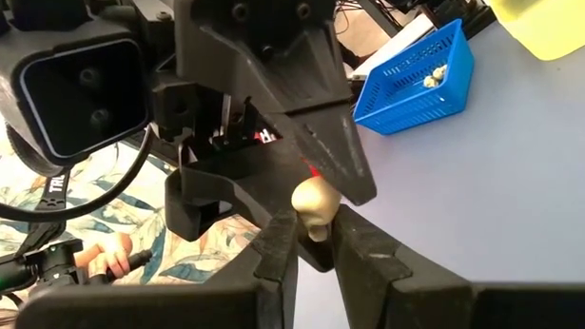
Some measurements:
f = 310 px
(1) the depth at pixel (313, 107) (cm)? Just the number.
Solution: 10.3
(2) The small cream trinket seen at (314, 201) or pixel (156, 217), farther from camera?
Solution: pixel (156, 217)
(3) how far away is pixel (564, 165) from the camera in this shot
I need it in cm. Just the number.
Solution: 24.4
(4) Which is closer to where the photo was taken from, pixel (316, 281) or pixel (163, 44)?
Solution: pixel (163, 44)
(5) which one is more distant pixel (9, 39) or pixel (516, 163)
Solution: pixel (516, 163)
